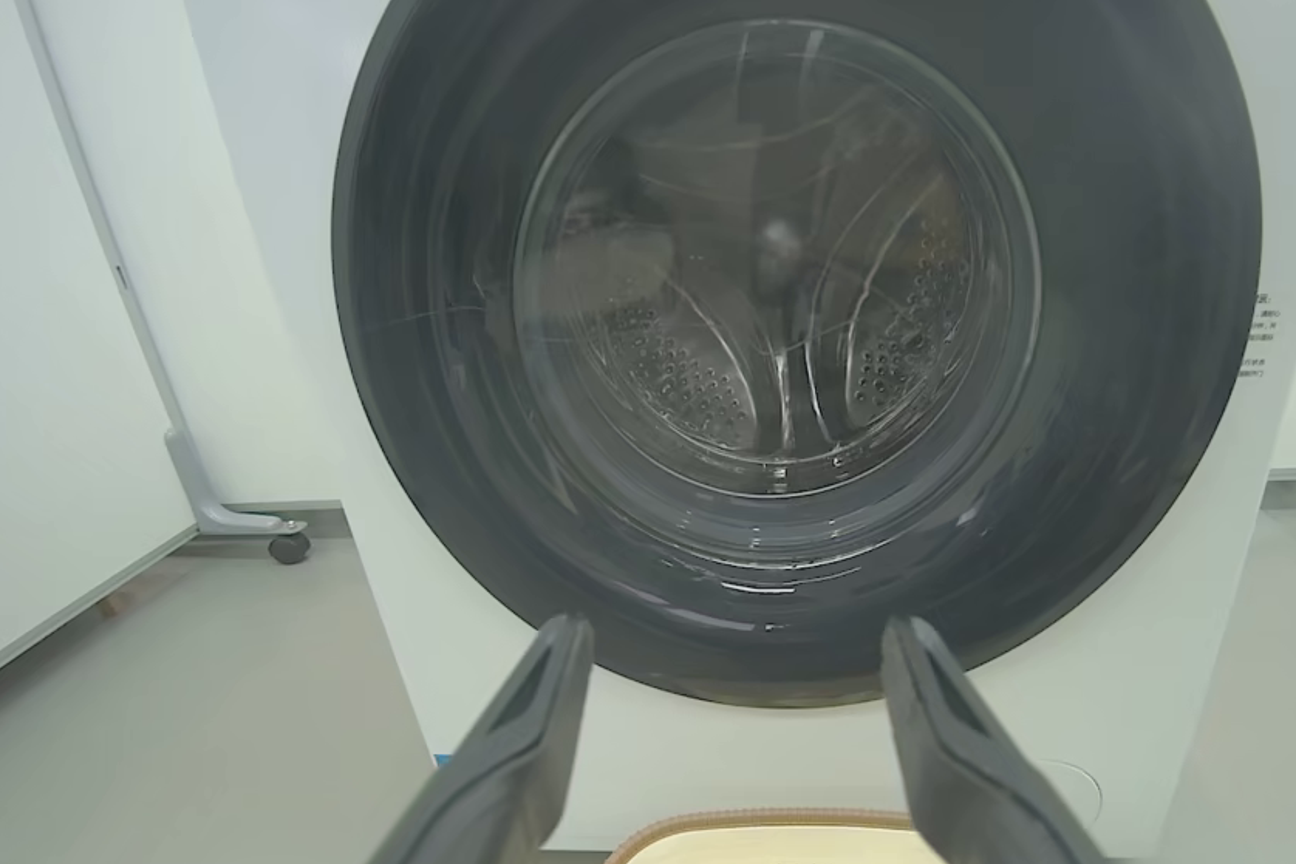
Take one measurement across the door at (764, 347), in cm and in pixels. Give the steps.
True size ≈ 46.7 cm
Edge pixels: (347, 347), (1244, 347)
Apparent size = 1244 - 347 = 897 px
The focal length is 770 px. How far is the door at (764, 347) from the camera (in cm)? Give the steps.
Distance = focal length * true size / apparent size = 770 * 46.7 / 897 = 40.1 cm
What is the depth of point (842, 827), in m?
0.521
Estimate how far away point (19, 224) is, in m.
0.954
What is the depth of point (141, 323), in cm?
114.1
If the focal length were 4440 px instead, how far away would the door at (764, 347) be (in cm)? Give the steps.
Distance = focal length * true size / apparent size = 4440 * 46.7 / 897 = 231.2 cm
